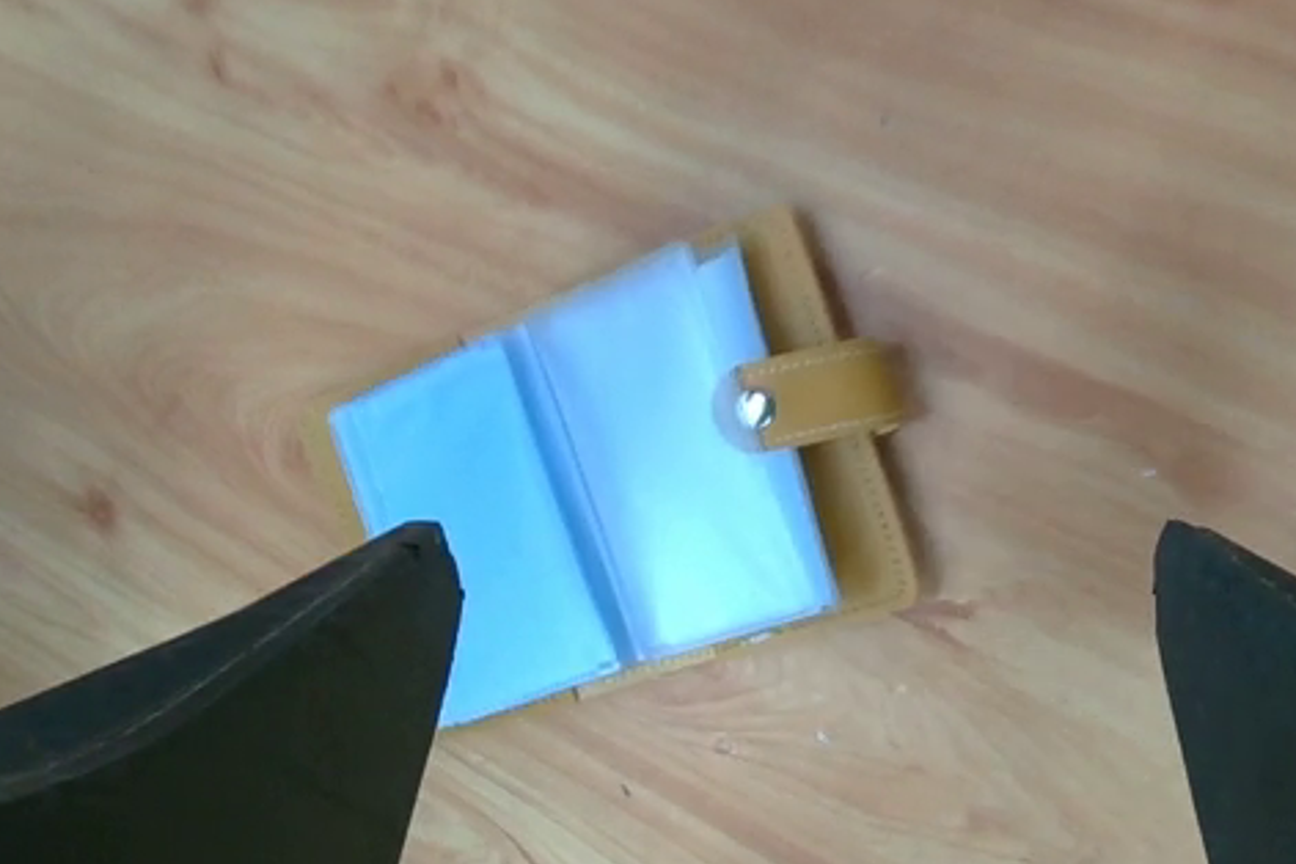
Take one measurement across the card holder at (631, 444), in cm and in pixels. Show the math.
True size ≈ 9.8 cm
Opposite edges: (566, 295), (695, 659)
Apparent size = √((695 − 566)² + (659 − 295)²) = 386 px
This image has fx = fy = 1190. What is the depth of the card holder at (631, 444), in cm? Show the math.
Distance = focal length × true size / apparent size = 1190 × 9.8 / 386 = 30.2 cm
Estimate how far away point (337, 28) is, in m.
0.333
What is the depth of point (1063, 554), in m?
0.286
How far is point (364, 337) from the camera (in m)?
0.336
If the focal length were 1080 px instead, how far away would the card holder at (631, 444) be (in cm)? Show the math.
Distance = focal length × true size / apparent size = 1080 × 9.8 / 386 = 27.4 cm
